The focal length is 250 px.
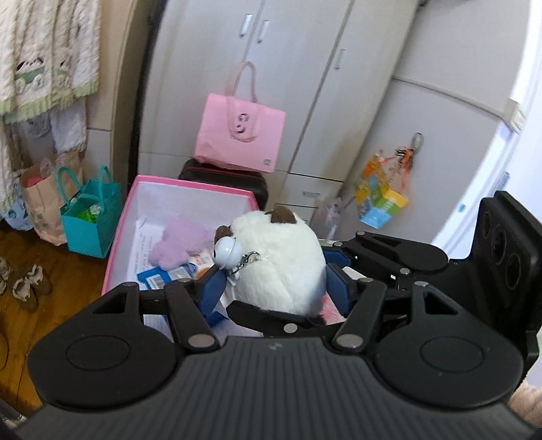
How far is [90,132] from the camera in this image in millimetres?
904

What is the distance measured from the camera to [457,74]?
680 mm

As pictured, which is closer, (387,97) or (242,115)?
(242,115)

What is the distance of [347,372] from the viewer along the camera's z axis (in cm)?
4.7

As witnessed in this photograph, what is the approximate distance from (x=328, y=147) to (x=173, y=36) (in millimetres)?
852

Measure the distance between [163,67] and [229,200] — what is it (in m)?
0.70

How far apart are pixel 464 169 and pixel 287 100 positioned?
741 millimetres

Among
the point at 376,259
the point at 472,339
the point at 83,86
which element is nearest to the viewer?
the point at 472,339

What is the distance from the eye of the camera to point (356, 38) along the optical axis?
86.9cm

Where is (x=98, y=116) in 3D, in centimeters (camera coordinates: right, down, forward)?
(-78.9, -42.1, 87.4)

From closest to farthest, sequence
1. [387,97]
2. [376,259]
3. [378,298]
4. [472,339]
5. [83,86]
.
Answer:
[472,339]
[378,298]
[376,259]
[83,86]
[387,97]

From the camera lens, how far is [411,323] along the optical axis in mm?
63

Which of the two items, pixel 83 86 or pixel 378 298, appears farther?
pixel 83 86

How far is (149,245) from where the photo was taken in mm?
393

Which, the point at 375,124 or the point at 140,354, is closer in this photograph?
the point at 140,354

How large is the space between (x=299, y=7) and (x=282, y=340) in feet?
3.54

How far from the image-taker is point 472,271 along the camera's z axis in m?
0.13

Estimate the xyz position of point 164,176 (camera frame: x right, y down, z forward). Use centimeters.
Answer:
(-48.1, -15.1, 103.7)

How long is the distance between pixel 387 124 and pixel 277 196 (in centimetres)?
65.9

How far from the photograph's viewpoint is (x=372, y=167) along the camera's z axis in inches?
39.77

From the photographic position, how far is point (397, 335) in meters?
0.06

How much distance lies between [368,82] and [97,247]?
4.437 feet

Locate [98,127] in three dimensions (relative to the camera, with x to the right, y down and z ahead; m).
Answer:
(-0.803, -0.378, 0.907)
